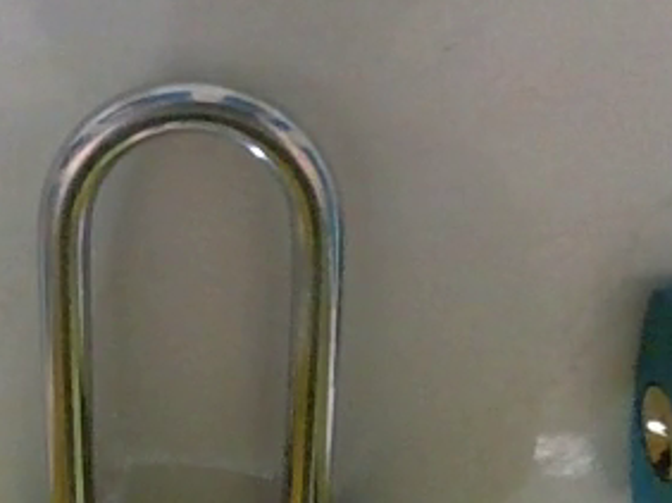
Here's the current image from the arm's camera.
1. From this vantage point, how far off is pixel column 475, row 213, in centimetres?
approx. 8.2 centimeters
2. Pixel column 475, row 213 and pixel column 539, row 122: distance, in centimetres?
approx. 0.9 centimeters
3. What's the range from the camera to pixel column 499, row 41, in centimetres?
approx. 7.7 centimeters
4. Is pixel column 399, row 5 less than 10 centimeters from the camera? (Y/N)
Y
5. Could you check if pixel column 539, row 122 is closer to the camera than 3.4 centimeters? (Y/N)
N
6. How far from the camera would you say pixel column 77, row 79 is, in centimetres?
approx. 7.4 centimeters
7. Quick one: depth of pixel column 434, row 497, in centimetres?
approx. 9.2 centimeters
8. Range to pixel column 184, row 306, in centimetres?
approx. 8.2 centimeters
